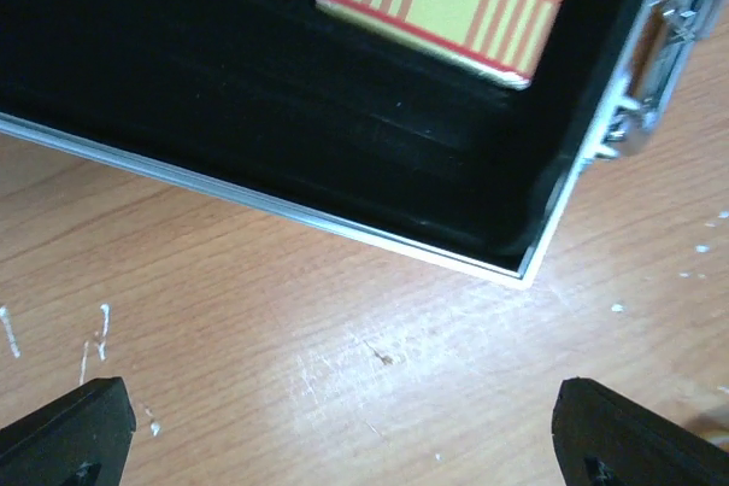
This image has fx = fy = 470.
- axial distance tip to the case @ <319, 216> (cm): 5.1
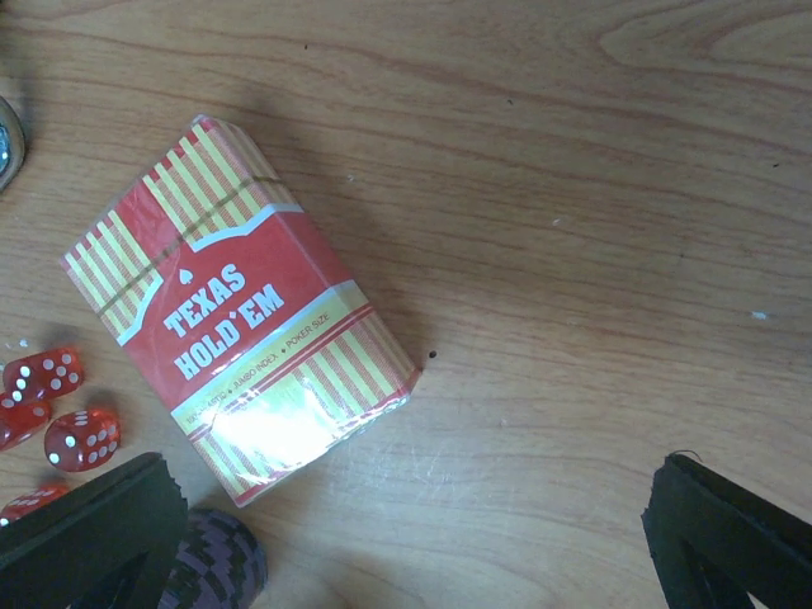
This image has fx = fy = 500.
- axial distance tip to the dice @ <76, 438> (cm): 5.1
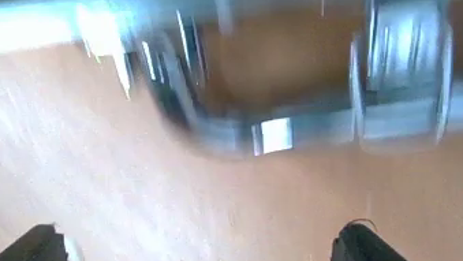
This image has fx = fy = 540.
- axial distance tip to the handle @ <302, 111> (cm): 3.9
